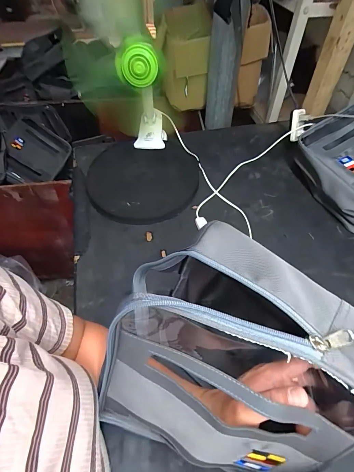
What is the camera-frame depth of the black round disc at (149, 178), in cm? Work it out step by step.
Edge pixels: (86, 182), (198, 182)
True span across the view ~ 28.4 cm
Span in the image = 198 - 86 = 112 px
Focal length ~ 270 px
Distance = focal length * true span / span in the image = 270 * 28.4 / 112 = 68.5 cm
